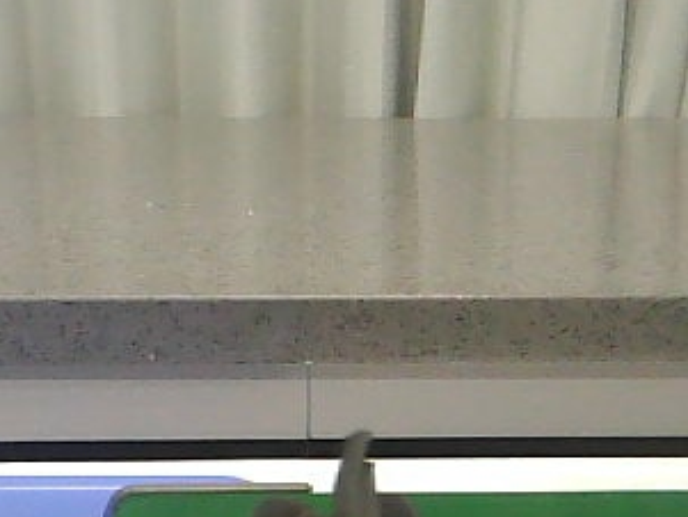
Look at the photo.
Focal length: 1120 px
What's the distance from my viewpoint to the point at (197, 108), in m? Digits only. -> 1.19
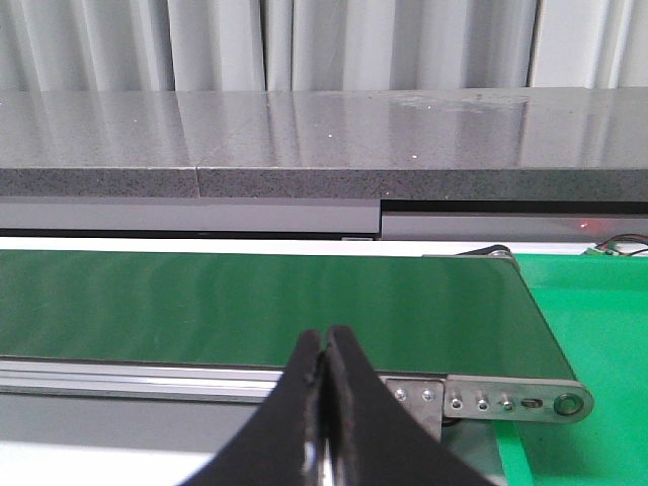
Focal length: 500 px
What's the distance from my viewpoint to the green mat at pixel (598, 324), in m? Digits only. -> 0.45
